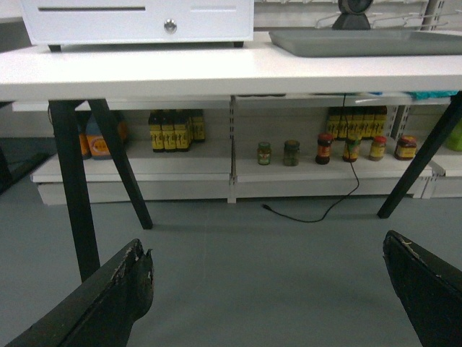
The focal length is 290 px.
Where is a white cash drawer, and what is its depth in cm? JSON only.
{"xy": [136, 19], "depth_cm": 51.4}
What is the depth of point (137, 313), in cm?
10.7
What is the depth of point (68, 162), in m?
0.62
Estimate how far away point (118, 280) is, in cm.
8.1
